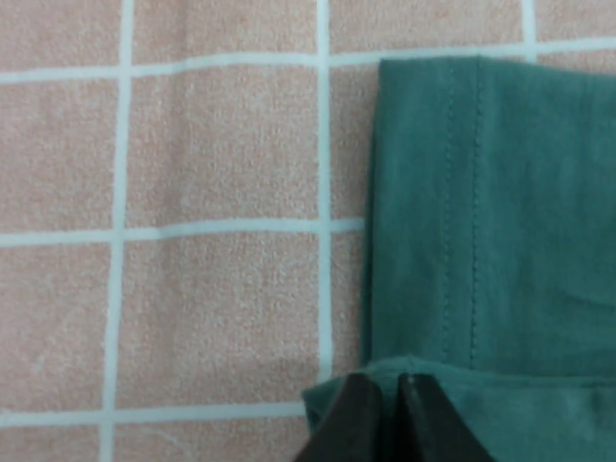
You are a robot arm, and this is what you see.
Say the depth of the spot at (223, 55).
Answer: 6.2 in
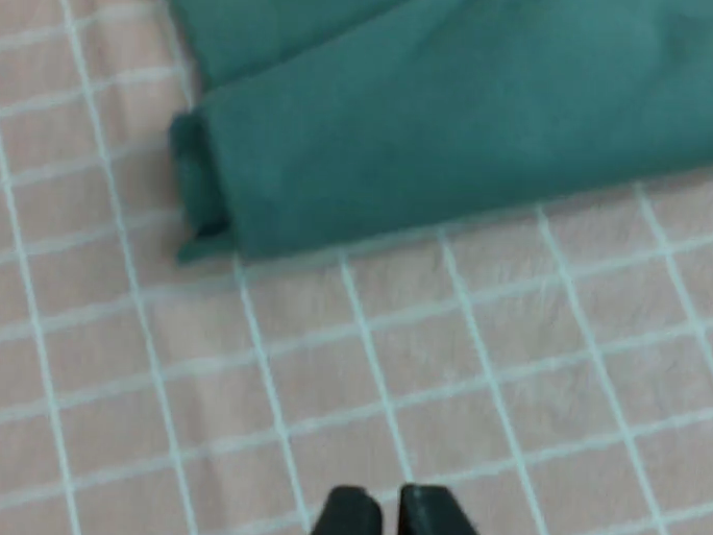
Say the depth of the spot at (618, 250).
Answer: 16.8 in
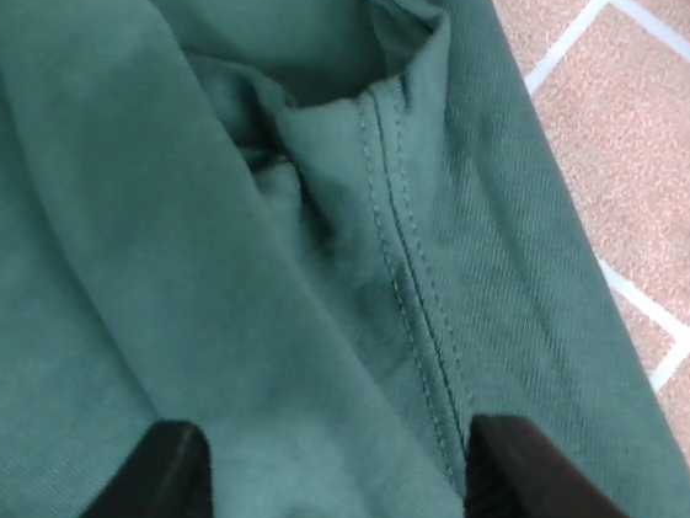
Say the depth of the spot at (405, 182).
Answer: 7.2 in
